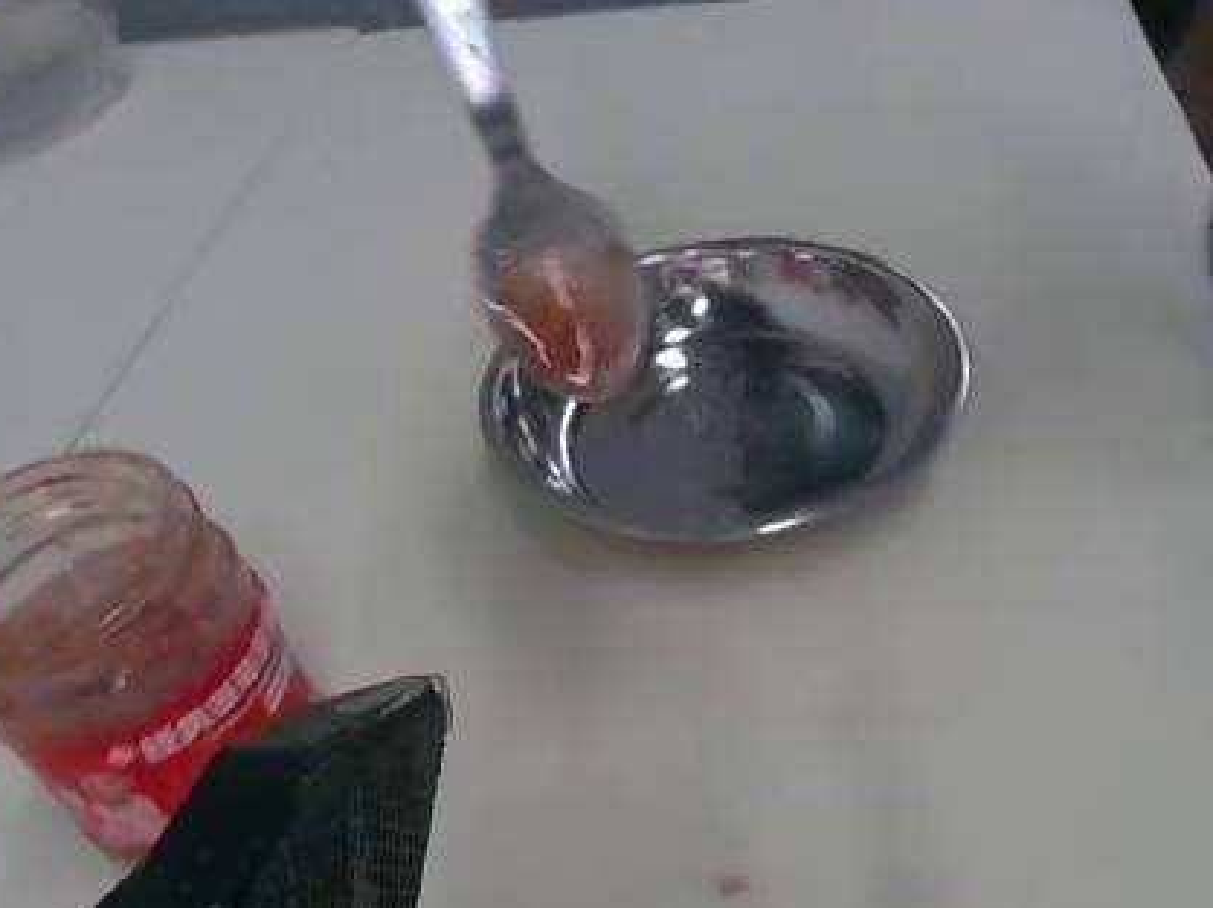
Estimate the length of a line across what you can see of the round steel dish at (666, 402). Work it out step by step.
Real size: about 13.4 cm
Opposite edges: (489, 442), (962, 337)
Apparent size = sqrt((962 - 489)^2 + (442 - 337)^2) = 485 px
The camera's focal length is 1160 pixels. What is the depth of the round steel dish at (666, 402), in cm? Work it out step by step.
Distance = focal length * real size / apparent size = 1160 * 13.4 / 485 = 32.0 cm
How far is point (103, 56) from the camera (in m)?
0.58
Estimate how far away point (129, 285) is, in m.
0.45
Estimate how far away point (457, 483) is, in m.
0.34
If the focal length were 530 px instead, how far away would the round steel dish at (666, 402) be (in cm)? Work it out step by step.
Distance = focal length * real size / apparent size = 530 * 13.4 / 485 = 14.6 cm
